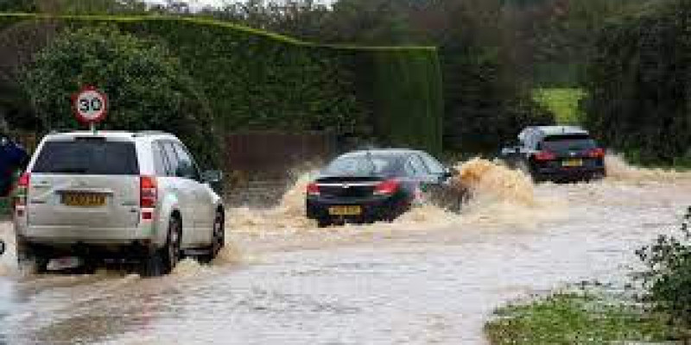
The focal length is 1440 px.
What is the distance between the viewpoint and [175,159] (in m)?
17.3

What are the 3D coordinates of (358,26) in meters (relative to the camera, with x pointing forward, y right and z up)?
(59.28, 0.52, 6.04)

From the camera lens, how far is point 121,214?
1577cm

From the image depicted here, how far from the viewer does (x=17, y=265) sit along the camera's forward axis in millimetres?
16953

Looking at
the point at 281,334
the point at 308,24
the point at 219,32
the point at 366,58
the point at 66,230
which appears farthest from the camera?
the point at 308,24

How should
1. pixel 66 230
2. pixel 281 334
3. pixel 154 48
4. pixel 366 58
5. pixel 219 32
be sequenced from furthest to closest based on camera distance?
pixel 366 58 → pixel 219 32 → pixel 154 48 → pixel 66 230 → pixel 281 334

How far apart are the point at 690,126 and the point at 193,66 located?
1843 centimetres

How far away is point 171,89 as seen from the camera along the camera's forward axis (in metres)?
28.9

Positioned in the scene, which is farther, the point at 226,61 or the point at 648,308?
the point at 226,61

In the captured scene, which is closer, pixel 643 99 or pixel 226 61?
pixel 226 61

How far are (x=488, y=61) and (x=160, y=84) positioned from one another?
30.0 meters

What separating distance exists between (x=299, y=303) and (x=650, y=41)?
36105 mm

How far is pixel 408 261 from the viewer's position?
59.9 feet

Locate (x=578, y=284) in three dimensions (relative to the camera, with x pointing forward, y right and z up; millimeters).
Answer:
(15570, 2523, -1212)

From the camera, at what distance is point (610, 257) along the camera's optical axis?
61.9 ft

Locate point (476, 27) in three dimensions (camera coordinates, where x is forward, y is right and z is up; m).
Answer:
(59.22, 5.39, 6.00)

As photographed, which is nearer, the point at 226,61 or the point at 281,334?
the point at 281,334

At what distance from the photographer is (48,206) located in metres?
15.9

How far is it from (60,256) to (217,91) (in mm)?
20676

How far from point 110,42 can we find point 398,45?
1284 inches

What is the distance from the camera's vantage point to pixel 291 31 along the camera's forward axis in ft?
189

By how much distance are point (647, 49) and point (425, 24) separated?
16.6 meters

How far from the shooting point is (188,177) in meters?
17.4
